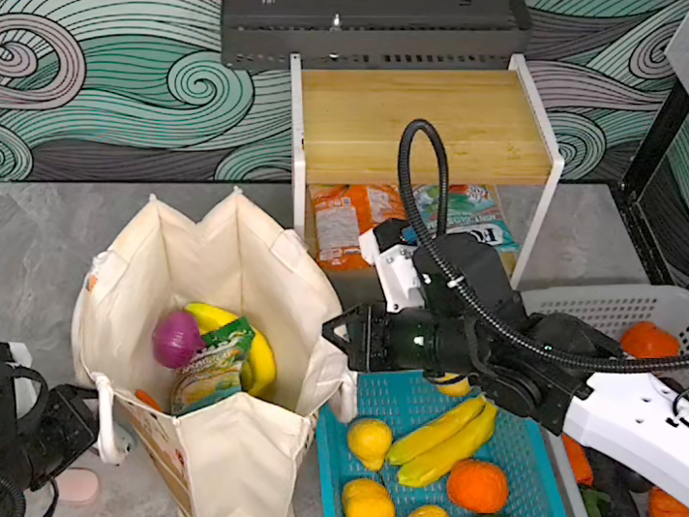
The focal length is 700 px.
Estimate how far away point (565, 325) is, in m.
0.552
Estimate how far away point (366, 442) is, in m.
0.887
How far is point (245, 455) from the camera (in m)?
0.733
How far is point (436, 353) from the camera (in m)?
0.618
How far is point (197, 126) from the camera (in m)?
1.182
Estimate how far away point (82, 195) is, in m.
1.233
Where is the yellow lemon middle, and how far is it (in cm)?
(372, 440), 88.4 cm
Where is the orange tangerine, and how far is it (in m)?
(475, 485), 0.833 m
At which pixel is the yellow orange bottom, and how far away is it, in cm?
(369, 506), 81.8 cm
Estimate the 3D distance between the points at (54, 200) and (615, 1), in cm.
93.6
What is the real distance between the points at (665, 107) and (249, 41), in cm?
71.2
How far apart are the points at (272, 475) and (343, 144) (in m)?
0.372
